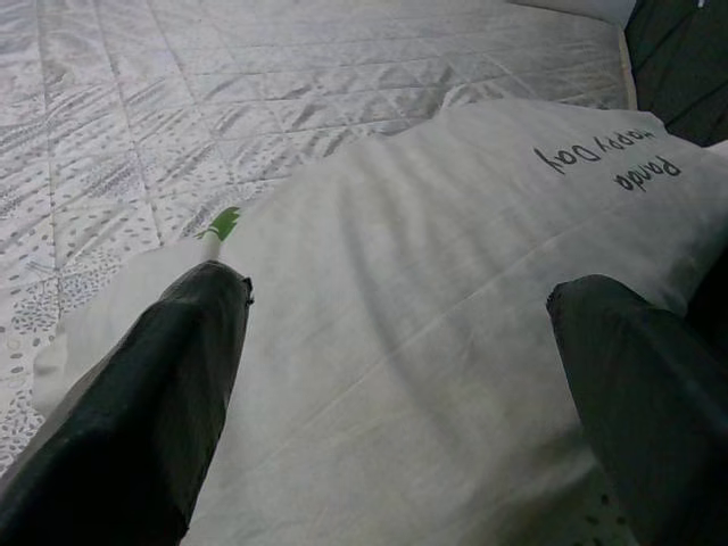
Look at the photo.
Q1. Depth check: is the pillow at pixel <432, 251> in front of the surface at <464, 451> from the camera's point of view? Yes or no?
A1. No

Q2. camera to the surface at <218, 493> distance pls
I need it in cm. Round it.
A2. Around 20 cm

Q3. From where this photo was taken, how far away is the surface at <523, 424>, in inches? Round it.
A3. Around 9 in

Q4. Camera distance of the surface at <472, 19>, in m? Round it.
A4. Around 1.00 m

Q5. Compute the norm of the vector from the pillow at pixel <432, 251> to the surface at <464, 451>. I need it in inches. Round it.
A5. Around 4 in

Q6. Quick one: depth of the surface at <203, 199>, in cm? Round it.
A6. Around 54 cm

